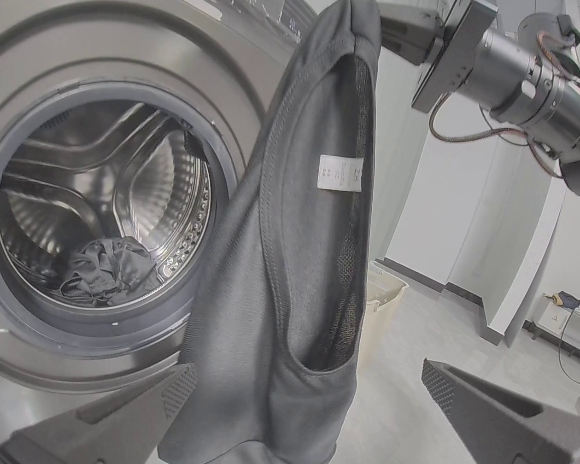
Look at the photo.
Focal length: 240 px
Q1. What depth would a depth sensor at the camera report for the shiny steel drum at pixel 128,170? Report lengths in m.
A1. 0.45

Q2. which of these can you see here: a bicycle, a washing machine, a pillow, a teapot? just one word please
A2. washer

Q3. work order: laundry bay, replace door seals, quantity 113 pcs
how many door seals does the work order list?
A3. 113 pcs

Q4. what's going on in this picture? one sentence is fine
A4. a robot arm is holding up a dark grey garment with a white label in front of an open front-loading washing machine that has some dark fabric inside.

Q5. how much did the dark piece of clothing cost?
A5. can't tell from the photo

